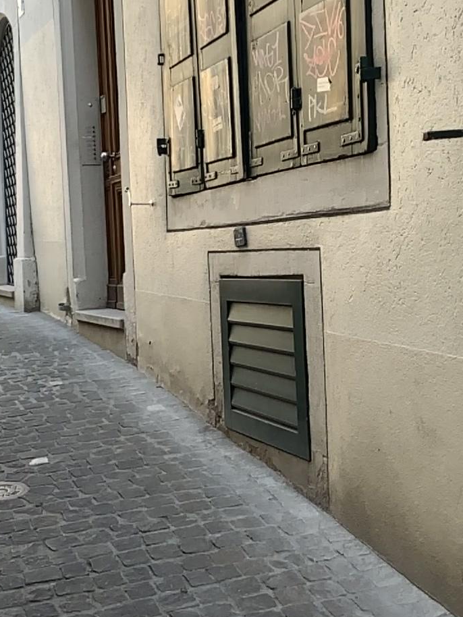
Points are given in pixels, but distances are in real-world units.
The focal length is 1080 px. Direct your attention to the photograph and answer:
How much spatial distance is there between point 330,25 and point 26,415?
2.41m

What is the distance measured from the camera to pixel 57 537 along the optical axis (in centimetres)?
348

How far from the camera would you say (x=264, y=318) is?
4028mm

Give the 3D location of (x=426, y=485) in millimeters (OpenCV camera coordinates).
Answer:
(527, 478, 2964)

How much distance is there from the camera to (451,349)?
9.11 feet

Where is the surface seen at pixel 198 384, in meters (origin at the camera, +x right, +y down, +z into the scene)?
(-0.15, 0.34, 4.82)

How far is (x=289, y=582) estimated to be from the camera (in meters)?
3.09

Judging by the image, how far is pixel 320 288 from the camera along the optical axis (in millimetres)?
3554

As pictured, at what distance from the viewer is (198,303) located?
472 centimetres

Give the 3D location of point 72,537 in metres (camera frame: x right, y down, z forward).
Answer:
(-0.51, 0.72, 3.47)

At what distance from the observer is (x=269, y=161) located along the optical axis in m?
3.85

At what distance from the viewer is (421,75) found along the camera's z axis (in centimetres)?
281

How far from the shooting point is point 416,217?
290 centimetres
